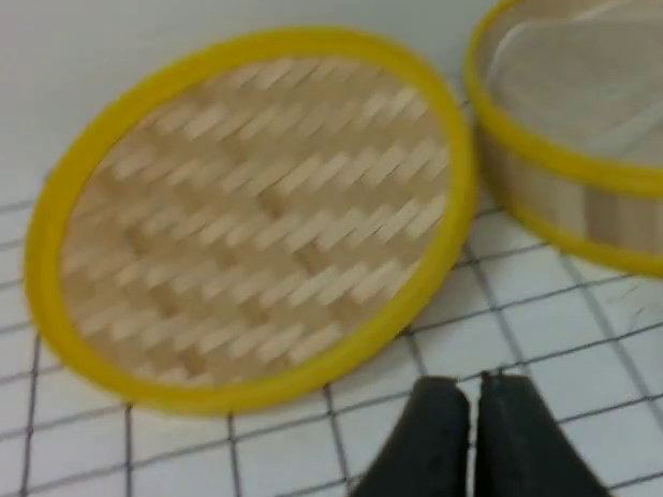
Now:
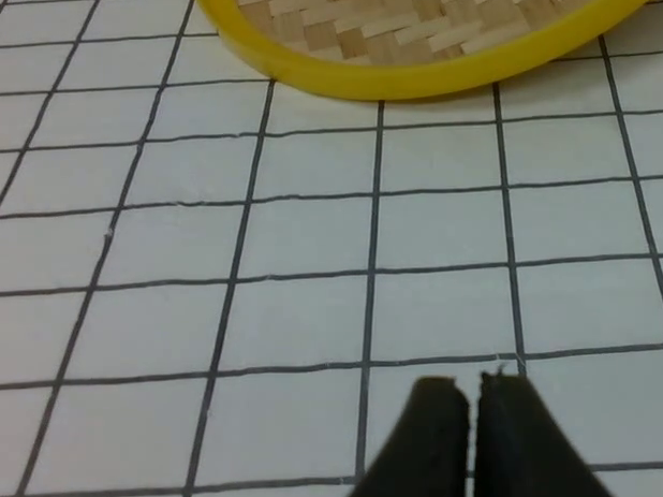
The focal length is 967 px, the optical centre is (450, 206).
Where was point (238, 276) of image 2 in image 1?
out of view
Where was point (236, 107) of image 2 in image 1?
[101, 442]
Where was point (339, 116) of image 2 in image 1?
[194, 433]
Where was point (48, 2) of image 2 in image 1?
out of view
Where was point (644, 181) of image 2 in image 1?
hidden
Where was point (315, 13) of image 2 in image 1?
[153, 333]
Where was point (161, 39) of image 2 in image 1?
[18, 380]
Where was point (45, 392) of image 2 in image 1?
out of view
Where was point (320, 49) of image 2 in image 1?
[165, 372]
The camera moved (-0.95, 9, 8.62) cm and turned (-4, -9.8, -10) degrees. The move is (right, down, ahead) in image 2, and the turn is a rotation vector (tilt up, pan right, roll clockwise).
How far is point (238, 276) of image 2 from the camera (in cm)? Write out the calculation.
Match in image 1: out of view, so can't triangulate
Depth by eye ≈ 30.6 cm
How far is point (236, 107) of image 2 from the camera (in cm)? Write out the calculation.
Match in image 1: (101, 442)
Lens distortion: small
With the camera's turn undone = (101, 442) rotated by (4, 9.8, 10) degrees = (254, 316)
Disparity in y = 316 - 107 = 209 px
Pixels from centre = 316 - 206 = 110 px
Depth = (focal length * move down - pixels from centre * move ahead) / disparity = (967 * 9 - 110 * 8.62) / 209 = (8703 - 948.2) / 209 = 7754.8 / 209 = 37.1 cm
